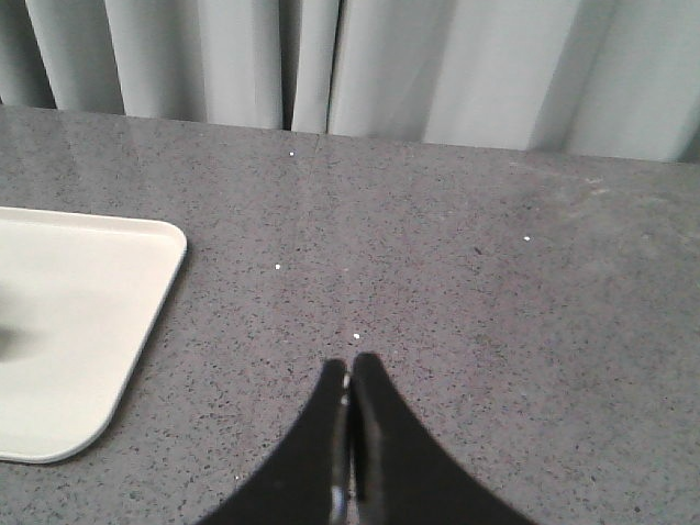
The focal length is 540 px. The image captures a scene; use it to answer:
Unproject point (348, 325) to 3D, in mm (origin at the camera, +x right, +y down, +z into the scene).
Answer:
(-1, 49, 419)

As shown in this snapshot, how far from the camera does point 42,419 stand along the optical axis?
1.121 ft

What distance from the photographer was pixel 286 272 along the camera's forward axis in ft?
1.501

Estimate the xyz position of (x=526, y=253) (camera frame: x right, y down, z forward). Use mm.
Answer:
(162, -9, 497)

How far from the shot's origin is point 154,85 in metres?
0.623

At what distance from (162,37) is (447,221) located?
14.76 inches

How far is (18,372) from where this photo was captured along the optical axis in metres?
0.365

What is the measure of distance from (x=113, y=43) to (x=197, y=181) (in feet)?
0.632

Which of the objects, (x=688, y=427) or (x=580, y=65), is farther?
(x=580, y=65)

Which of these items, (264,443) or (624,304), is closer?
(264,443)

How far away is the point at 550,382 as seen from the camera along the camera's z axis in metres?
0.391

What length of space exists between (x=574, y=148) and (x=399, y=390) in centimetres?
44.7

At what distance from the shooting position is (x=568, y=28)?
1.783 ft

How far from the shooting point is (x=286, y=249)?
479 millimetres

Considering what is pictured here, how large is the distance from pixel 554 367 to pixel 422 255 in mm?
145

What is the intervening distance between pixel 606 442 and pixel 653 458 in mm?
29

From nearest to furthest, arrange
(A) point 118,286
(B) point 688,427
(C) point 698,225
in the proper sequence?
1. (B) point 688,427
2. (A) point 118,286
3. (C) point 698,225

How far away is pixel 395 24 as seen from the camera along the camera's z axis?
1.844 feet

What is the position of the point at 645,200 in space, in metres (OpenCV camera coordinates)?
(0.310, -0.065, 0.572)

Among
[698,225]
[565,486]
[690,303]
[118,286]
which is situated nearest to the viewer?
[565,486]

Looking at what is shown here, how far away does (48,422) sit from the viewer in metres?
0.340

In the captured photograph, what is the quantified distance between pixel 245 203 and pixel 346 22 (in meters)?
0.215

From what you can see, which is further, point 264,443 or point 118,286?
point 118,286
